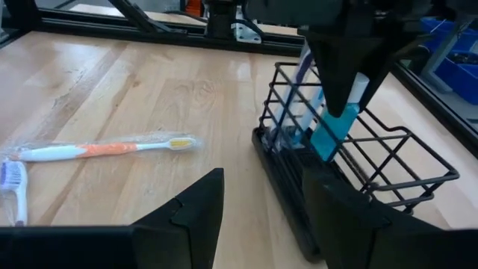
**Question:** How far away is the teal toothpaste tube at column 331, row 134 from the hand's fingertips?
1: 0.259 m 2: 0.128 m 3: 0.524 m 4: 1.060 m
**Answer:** 2

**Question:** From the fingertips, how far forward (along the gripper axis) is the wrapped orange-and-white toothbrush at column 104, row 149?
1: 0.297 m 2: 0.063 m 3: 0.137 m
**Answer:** 3

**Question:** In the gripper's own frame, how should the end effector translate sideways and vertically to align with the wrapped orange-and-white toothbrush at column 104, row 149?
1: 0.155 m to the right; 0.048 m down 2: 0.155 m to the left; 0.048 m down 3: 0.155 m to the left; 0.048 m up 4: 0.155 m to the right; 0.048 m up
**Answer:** 2

